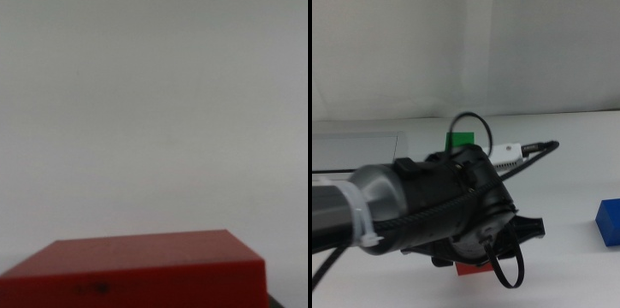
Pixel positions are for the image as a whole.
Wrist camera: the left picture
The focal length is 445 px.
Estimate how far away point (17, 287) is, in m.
0.084
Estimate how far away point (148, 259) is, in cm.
9.8
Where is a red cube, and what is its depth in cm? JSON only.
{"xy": [130, 269], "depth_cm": 8.7}
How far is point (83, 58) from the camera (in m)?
0.165
